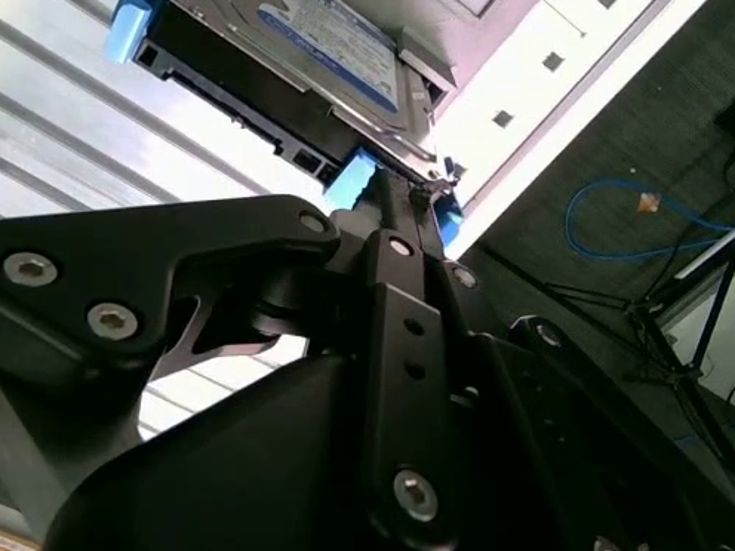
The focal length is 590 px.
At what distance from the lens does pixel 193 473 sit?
63mm

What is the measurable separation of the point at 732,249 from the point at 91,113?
1163 millimetres

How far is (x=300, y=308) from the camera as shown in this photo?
113 millimetres

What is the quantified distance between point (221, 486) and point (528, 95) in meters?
0.304

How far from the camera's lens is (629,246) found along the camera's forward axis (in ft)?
4.308

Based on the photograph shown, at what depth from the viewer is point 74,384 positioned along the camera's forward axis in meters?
0.070

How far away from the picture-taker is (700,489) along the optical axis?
92mm

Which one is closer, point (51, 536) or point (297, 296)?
point (51, 536)

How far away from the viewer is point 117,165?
34.7 centimetres

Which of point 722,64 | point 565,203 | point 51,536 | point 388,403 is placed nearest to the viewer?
point 51,536

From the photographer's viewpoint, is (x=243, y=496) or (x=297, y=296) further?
(x=297, y=296)

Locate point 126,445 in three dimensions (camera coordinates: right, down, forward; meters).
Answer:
(-0.031, 0.021, 0.074)

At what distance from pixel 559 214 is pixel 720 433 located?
20.04 inches

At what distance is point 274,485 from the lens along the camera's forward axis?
66 mm

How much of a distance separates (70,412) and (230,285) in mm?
37

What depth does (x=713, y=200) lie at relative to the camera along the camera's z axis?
1.244 meters

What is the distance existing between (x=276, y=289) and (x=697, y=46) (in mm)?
1218

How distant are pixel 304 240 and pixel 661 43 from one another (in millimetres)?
284

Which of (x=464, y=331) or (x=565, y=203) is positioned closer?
(x=464, y=331)

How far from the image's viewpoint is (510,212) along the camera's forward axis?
126.9cm

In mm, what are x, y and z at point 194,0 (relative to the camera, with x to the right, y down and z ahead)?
(-49, -78, 160)

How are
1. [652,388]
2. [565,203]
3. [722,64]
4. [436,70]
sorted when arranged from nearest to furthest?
[436,70], [722,64], [565,203], [652,388]

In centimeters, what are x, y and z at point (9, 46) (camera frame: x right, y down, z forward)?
(-19.6, -12.5, 30.7)
